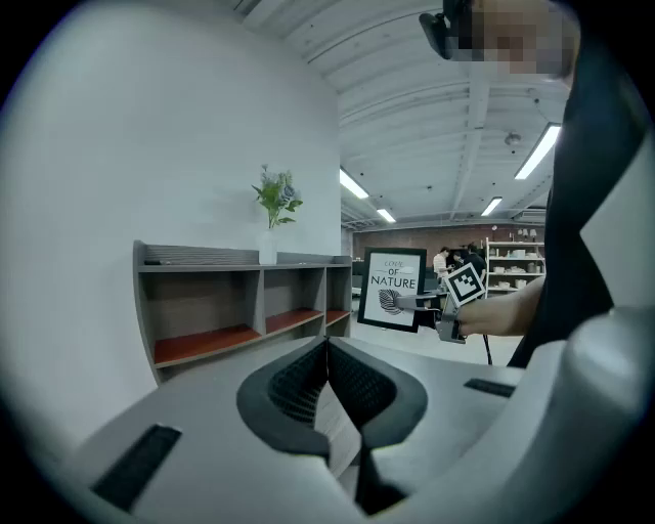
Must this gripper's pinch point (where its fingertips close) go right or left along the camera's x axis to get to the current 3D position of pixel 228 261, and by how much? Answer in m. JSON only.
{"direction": "left", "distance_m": 0.333}

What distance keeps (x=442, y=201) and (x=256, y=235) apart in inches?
182.91

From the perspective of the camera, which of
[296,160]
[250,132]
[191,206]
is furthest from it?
[296,160]

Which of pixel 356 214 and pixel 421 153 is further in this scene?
pixel 356 214

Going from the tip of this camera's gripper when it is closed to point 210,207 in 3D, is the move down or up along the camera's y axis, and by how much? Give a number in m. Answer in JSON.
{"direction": "up", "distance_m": 0.229}

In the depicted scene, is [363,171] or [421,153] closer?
[421,153]

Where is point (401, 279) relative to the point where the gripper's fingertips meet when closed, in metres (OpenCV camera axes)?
(0.173, -0.009, 0.249)

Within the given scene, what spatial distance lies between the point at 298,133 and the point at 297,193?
0.579 m

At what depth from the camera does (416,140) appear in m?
1.709

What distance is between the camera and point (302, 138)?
729mm

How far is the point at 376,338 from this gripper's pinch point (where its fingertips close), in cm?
287.5

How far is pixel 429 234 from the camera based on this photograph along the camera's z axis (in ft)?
15.298

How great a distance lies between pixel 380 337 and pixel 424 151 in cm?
323.1

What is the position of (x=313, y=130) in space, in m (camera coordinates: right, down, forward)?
(-0.094, -0.836, 0.804)

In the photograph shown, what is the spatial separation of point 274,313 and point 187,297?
341 millimetres

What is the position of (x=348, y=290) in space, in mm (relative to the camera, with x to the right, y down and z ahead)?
(118, 167, 895)

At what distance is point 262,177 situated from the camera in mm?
446

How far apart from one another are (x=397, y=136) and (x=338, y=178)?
1.598m

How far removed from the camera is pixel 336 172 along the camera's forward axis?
3.312 feet

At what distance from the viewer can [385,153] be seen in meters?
2.078

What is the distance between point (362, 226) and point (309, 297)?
4.401m

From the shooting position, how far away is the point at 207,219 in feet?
1.329

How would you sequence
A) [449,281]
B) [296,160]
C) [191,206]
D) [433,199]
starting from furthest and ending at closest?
[433,199]
[296,160]
[191,206]
[449,281]

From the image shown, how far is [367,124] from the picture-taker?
5.085 ft

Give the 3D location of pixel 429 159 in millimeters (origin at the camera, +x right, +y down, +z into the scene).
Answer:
(1697, -1735, 2045)

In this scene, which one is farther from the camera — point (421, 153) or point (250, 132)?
point (421, 153)

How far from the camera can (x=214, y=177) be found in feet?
1.338
